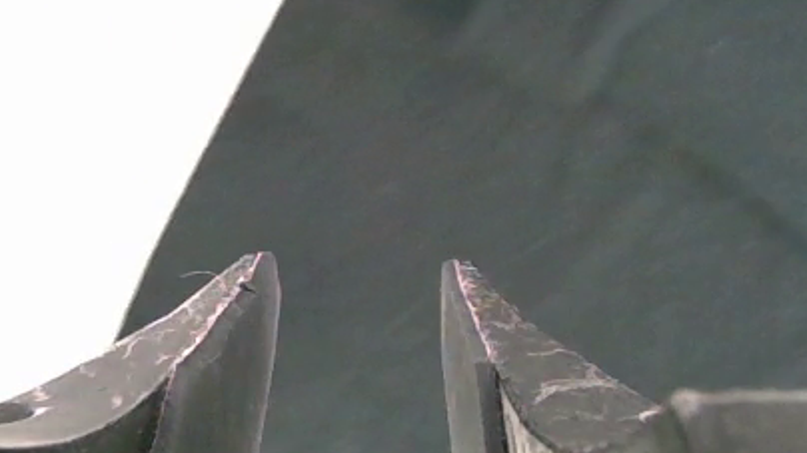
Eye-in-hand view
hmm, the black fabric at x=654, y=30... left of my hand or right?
right
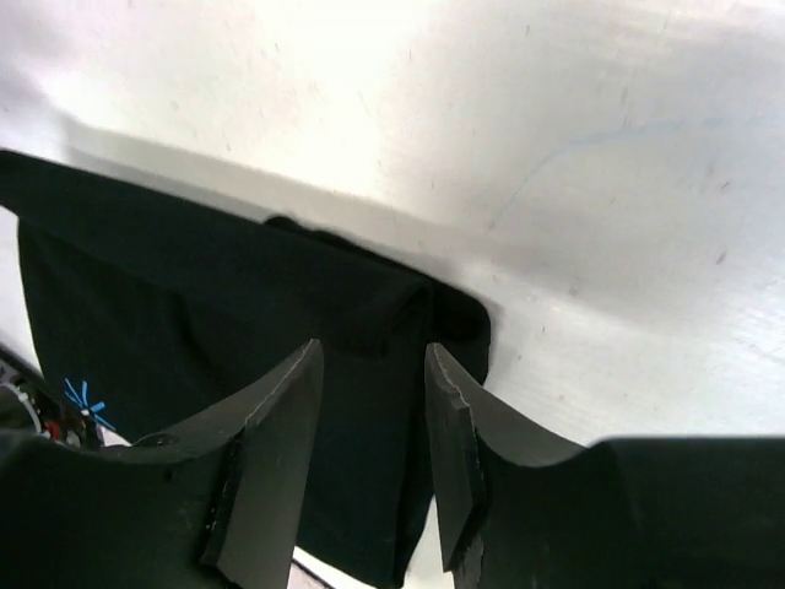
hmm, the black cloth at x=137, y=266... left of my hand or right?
left
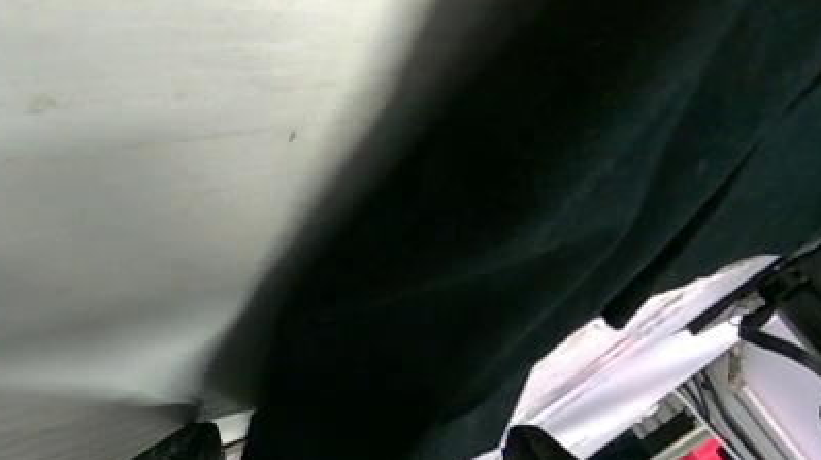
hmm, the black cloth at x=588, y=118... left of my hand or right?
right
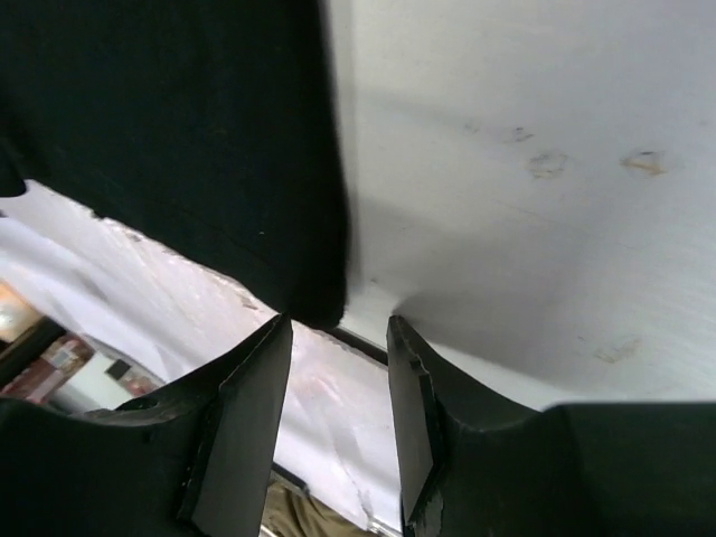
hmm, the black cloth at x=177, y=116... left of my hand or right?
left
